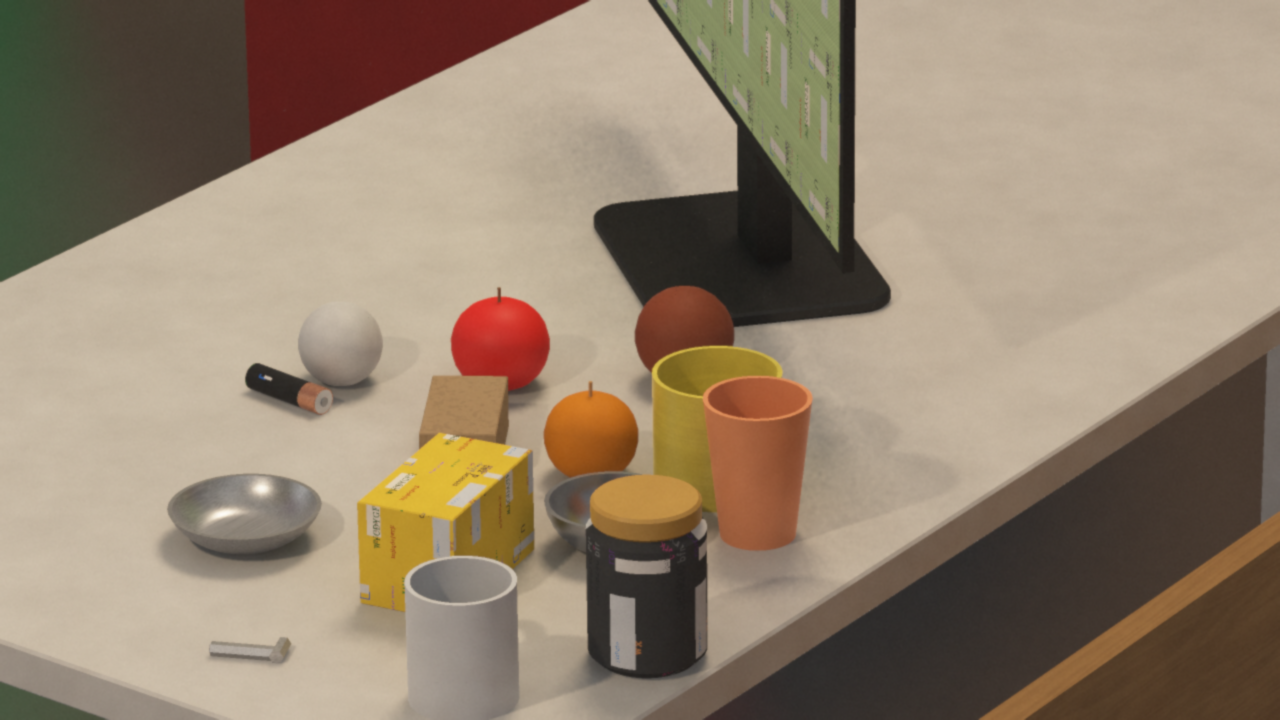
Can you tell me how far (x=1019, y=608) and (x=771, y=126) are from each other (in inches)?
43.84

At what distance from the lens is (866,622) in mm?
4831

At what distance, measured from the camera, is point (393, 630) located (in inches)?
136.15

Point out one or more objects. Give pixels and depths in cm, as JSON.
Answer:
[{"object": "hex key", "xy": [251, 650], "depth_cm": 342.1}, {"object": "mug", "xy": [462, 638], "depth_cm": 332.3}]

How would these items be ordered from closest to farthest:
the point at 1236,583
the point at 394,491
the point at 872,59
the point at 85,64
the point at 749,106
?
the point at 1236,583 → the point at 394,491 → the point at 749,106 → the point at 872,59 → the point at 85,64

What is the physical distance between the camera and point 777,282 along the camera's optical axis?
12.867ft

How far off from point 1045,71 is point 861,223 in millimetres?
335

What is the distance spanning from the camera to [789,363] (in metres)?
3.82

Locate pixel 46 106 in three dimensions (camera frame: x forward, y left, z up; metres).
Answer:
(5.959, 0.624, 0.267)

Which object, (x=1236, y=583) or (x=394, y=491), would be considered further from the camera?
(x=394, y=491)

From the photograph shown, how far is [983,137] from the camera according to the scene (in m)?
4.19

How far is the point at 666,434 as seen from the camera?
360.2cm

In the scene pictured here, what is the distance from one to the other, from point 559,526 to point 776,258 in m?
0.48

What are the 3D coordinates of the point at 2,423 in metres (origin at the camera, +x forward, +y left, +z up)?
(3.743, 0.421, -0.042)

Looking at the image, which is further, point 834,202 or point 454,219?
point 454,219

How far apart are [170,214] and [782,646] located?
0.79m

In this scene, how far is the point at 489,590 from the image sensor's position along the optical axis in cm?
337.6

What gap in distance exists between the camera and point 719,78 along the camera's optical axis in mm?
3961
